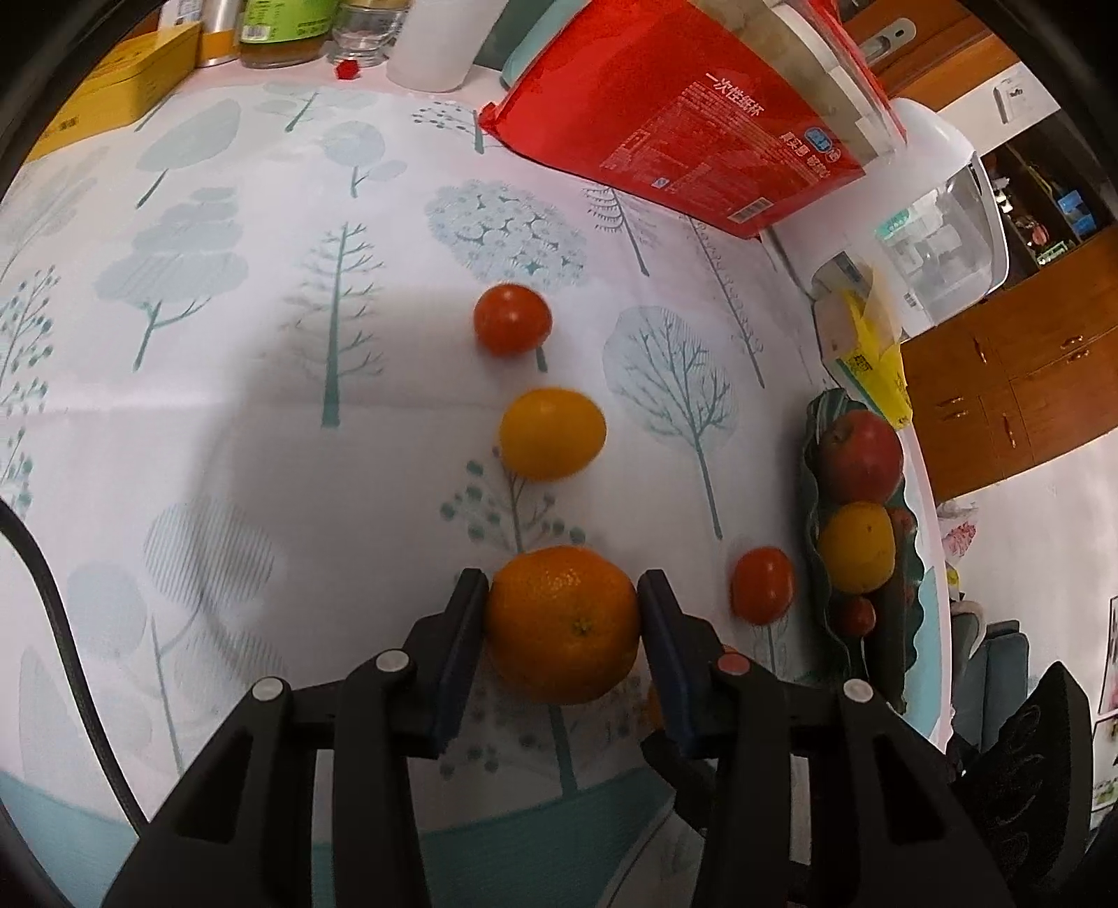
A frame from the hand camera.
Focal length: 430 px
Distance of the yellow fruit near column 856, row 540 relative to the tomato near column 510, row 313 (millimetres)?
210

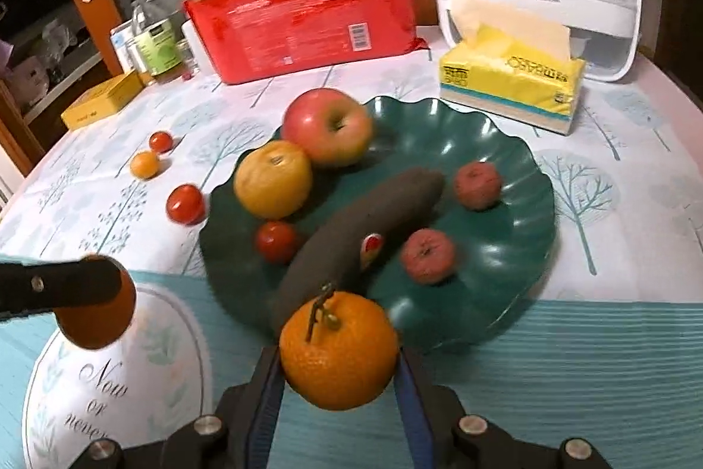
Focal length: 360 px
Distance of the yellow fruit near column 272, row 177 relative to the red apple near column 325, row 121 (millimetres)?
59

